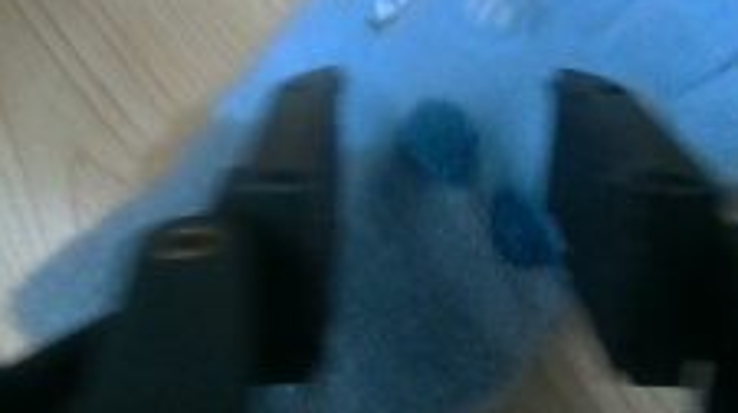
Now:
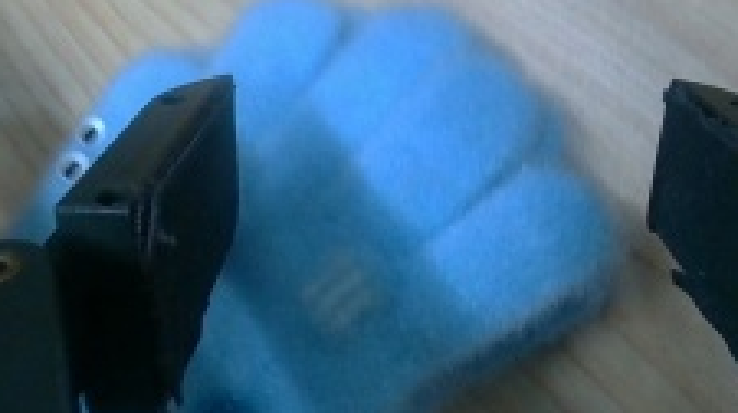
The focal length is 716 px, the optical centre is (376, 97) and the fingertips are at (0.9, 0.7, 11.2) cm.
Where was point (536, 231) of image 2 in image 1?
out of view
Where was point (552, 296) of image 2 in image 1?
out of view
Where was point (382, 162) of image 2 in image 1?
[643, 20]
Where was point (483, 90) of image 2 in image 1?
out of view
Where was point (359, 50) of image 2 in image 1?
out of view
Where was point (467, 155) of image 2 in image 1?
[723, 27]
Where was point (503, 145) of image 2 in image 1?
out of view
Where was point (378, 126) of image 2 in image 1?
out of view
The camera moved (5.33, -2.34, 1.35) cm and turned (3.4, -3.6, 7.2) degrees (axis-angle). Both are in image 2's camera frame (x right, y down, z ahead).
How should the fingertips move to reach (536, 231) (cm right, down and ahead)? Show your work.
Match in image 1: out of view, so can't triangulate
Depth by eye ≈ 10.4 cm
Right of the camera = (x - centre x) · depth / focal length = (536 - 376) · 10.4 / 716 = 2.3 cm
Down from the camera = (y - centre y) · depth / focal length = (231 - 97) · 10.4 / 716 = 1.9 cm
From the fingertips = (right, down, depth) - fingertips = (2.3, 1.9, 10.4) - (0.9, 0.7, 11.2) = (1.4, 1.2, -0.8) cm
Would closing now pinch that exact spot? yes
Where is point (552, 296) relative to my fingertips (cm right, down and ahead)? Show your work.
Match in image 1: out of view, so can't triangulate
Depth by eye ≈ 10.2 cm
Right of the camera = (x - centre x) · depth / focal length = (552 - 376) · 10.2 / 716 = 2.5 cm
Down from the camera = (y - centre y) · depth / focal length = (296 - 97) · 10.2 / 716 = 2.8 cm
From the fingertips = (right, down, depth) - fingertips = (2.5, 2.8, 10.2) - (0.9, 0.7, 11.2) = (1.6, 2.1, -1.0) cm
Would closing now pinch that exact spot? maybe
